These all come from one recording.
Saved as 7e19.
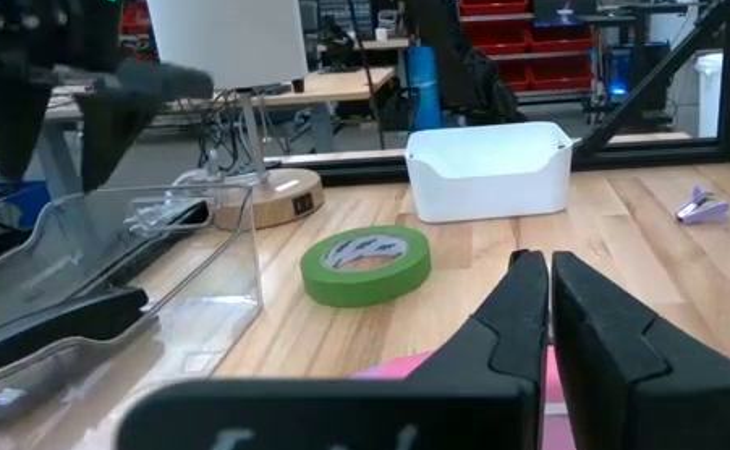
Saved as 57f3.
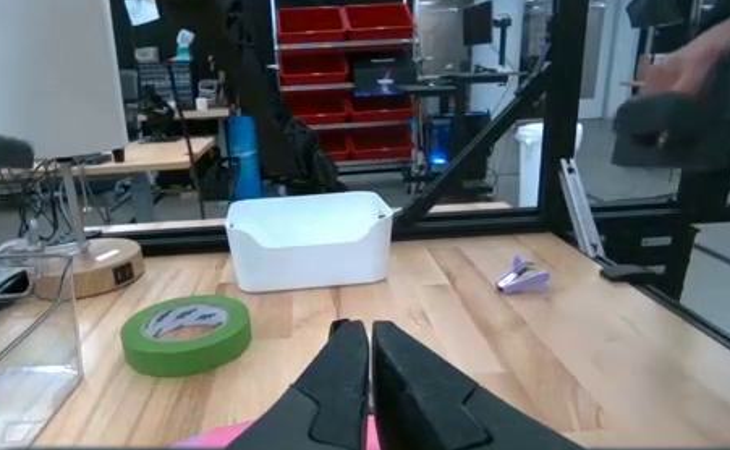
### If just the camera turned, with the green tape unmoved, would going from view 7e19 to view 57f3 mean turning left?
No

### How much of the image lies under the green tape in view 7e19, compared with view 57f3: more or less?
More

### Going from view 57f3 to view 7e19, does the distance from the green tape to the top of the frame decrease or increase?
Decrease

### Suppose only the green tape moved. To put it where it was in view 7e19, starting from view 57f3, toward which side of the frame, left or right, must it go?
Right

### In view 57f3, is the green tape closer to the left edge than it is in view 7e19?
Yes

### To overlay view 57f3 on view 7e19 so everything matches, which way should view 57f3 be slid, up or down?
Up

